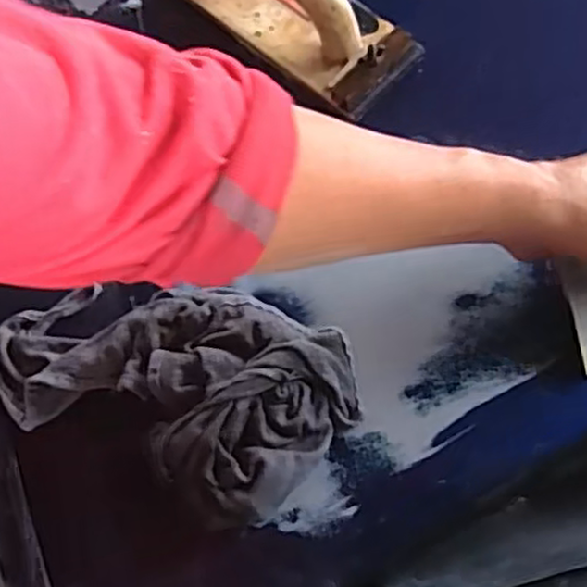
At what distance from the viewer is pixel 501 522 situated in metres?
0.477

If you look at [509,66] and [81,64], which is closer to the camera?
[81,64]

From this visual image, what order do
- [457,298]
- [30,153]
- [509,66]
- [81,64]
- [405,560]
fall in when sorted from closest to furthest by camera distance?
[30,153], [81,64], [405,560], [457,298], [509,66]

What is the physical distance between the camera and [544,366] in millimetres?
482

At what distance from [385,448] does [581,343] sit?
149 millimetres

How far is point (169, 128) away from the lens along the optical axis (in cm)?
29.4

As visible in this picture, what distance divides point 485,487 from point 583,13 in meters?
0.391

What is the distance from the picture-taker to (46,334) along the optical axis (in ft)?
1.749

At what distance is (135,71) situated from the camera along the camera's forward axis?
29.9 cm

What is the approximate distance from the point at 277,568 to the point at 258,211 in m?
0.254

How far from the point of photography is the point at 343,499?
46.3 centimetres

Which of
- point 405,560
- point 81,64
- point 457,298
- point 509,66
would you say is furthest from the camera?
point 509,66

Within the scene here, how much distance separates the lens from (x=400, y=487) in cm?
46.2

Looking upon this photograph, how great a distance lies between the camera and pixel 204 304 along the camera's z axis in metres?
0.492

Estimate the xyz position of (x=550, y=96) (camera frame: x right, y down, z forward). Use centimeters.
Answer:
(20.2, -15.3, 56.3)

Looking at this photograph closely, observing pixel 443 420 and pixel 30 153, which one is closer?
pixel 30 153

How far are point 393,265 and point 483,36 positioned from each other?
0.712ft

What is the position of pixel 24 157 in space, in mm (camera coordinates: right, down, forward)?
(-88, -44, 242)

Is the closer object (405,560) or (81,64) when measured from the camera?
(81,64)

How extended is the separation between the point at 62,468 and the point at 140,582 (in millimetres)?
103

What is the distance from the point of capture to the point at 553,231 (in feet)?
1.324

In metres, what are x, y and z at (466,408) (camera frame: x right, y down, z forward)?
(0.117, 0.078, 0.476)

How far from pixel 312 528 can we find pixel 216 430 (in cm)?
9.2
